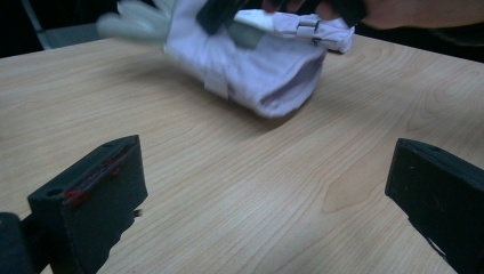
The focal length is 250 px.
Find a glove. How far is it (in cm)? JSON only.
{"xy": [256, 66], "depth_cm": 23.8}
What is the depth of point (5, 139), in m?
0.209
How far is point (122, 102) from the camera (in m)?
0.261
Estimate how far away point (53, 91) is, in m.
0.281
